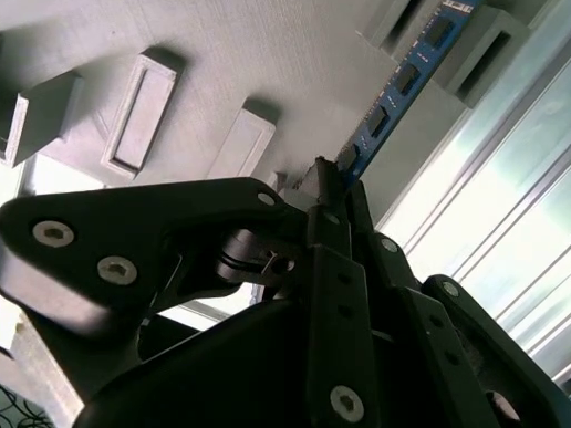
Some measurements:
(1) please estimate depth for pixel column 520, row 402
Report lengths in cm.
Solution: 9.4 centimetres.
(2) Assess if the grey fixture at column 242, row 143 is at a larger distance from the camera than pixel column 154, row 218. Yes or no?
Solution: Yes.
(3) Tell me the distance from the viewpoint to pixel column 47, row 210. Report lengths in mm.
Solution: 80 millimetres.
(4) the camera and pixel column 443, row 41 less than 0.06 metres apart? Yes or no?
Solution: No.
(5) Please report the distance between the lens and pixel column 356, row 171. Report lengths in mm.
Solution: 152 millimetres.
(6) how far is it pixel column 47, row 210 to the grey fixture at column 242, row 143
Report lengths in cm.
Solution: 12.7 centimetres.
